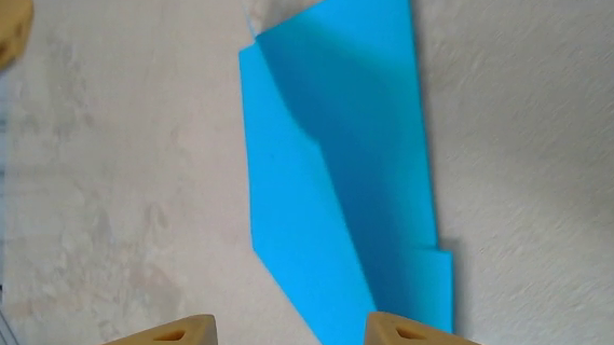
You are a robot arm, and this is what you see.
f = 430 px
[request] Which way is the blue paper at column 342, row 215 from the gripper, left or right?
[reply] right
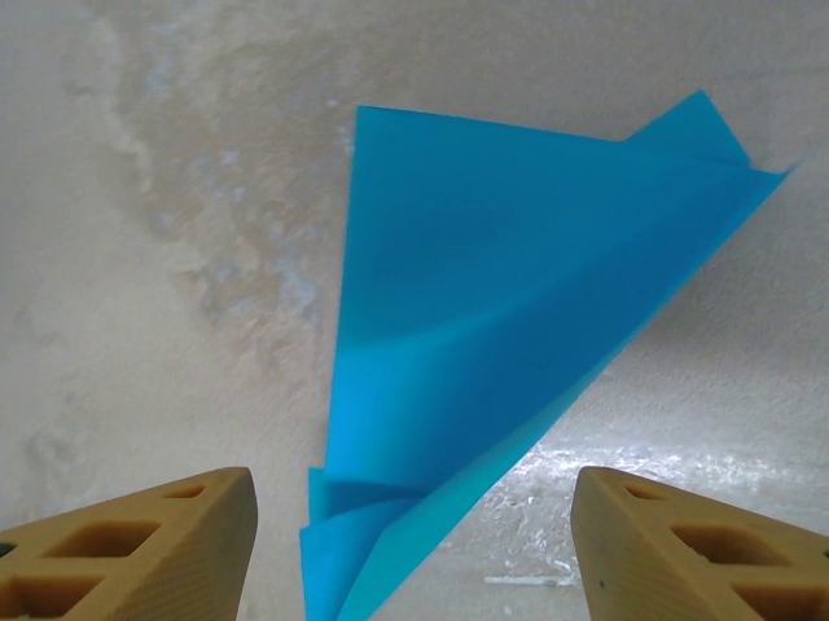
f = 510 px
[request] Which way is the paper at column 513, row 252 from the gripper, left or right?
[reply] right
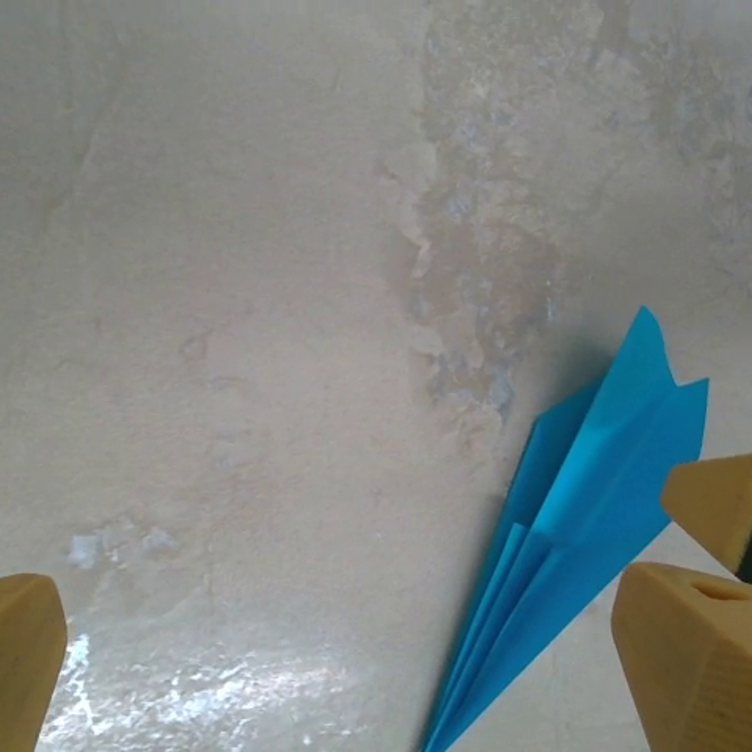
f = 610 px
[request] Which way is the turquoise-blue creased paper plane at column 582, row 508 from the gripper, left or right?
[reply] right
